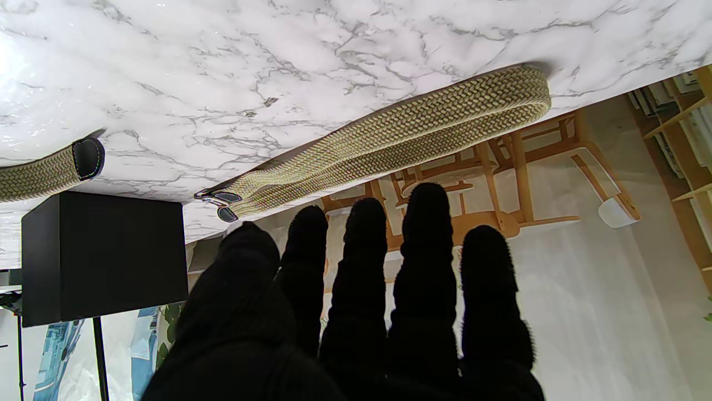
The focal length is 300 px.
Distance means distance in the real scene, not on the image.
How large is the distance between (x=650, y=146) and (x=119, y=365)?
93.62 inches

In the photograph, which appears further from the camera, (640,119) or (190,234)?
(190,234)

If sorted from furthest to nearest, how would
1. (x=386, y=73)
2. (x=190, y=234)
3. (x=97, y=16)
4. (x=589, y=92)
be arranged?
(x=190, y=234) → (x=589, y=92) → (x=386, y=73) → (x=97, y=16)

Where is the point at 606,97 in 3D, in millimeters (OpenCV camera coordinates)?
(287, -129, 335)

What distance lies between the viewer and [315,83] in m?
0.229

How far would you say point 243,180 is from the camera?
391 mm

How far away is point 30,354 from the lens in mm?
2511

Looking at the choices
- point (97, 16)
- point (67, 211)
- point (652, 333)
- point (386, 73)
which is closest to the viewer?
point (97, 16)

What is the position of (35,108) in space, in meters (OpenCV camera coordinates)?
(-0.213, -0.071, 0.202)

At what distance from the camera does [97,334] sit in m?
0.918

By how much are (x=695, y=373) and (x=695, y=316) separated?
0.079 meters

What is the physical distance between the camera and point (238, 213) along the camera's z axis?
48.7cm

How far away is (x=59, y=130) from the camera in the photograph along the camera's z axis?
0.755ft

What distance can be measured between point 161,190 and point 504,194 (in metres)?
0.566

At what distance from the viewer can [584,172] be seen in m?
0.528

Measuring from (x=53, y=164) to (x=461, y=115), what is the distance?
0.364 meters

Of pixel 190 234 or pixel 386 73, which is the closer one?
pixel 386 73

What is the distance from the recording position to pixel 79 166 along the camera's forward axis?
264mm

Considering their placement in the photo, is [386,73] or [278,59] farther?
[386,73]

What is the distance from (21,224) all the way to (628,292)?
0.893 metres

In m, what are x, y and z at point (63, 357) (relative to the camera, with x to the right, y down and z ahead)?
(-1.919, 0.968, 2.002)

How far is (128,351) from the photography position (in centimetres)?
170.2

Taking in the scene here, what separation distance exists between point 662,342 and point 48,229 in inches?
33.02
